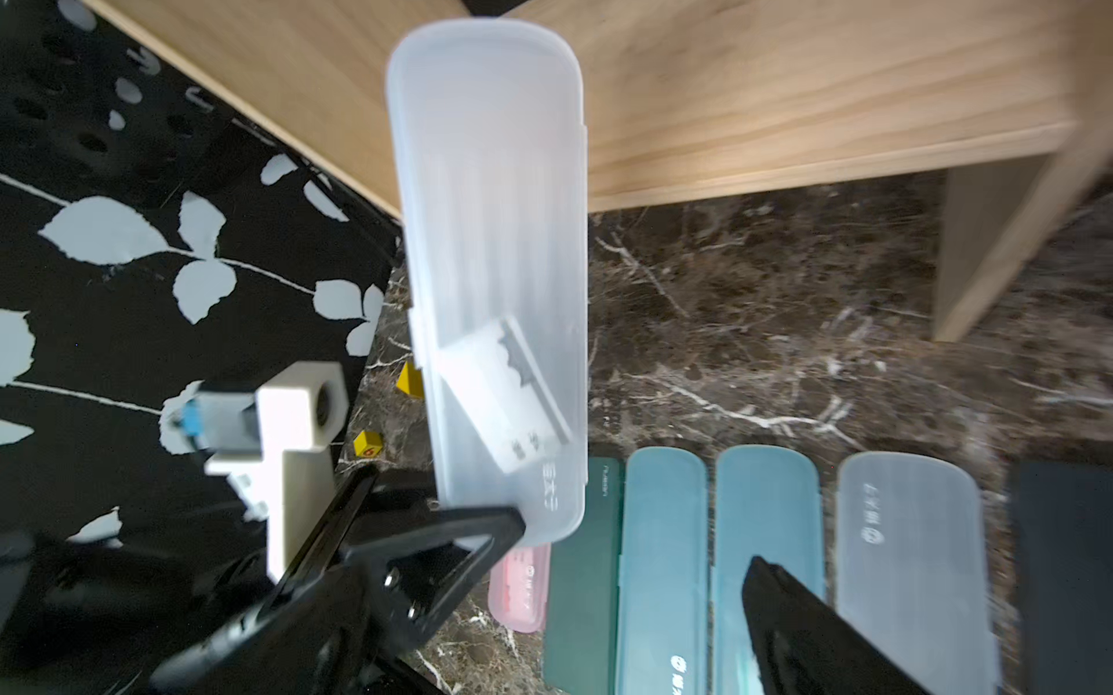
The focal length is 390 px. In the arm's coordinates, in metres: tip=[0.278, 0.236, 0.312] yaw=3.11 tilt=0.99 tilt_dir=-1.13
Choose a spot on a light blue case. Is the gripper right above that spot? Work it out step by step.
Light blue case: pixel (662, 563)
Spot straight below the gripper: (755, 542)
Gap right in the picture ≈ -0.078 m
Gap up in the picture ≈ -0.018 m
Picture right, in the arm's axes = (cos(yaw), sin(yaw)) = (cos(3.11), sin(3.11)) = (-1.000, 0.032)
Picture up, in the arm's axes = (-sin(yaw), cos(yaw)) = (-0.032, -1.000)
Move = gap right × picture right + gap up × picture up = -0.078 × (-1.000, 0.032) + (-0.018) × (-0.032, -1.000) = (0.079, 0.016) m
New position = tip + move = (0.278, 0.236) + (0.079, 0.016) = (0.357, 0.252) m
Length of the move = √(0.079² + 0.016²) = 0.081 m
Lined up (within 0.02 m)? 0.081 ≥ 0.02, so no
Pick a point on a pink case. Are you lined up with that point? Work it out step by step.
Pink case: pixel (516, 597)
Spot straight below the gripper: (755, 542)
Gap right in the picture ≈ -0.244 m
Gap up in the picture ≈ -0.059 m
Picture right, in the arm's axes = (cos(yaw), sin(yaw)) = (cos(3.11), sin(3.11)) = (-1.000, 0.032)
Picture up, in the arm's axes = (-sin(yaw), cos(yaw)) = (-0.032, -1.000)
Move = gap right × picture right + gap up × picture up = -0.244 × (-1.000, 0.032) + (-0.059) × (-0.032, -1.000) = (0.246, 0.051) m
New position = tip + move = (0.278, 0.236) + (0.246, 0.051) = (0.524, 0.287) m
Length of the move = √(0.246² + 0.051²) = 0.251 m
Lined up (within 0.02 m)? 0.251 ≥ 0.02, so no
